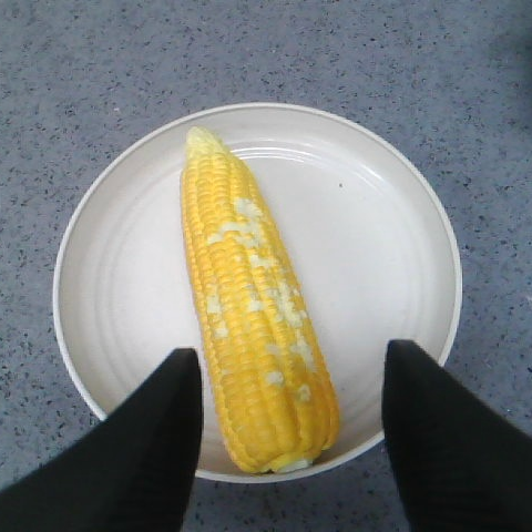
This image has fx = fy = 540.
What's the distance to the white plate from the camera position?
A. 150 millimetres B. 287 millimetres C. 551 millimetres
B. 287 millimetres
What's the actual width across the bright cob?
A. 21 millimetres B. 44 millimetres C. 31 millimetres D. 14 millimetres
B. 44 millimetres
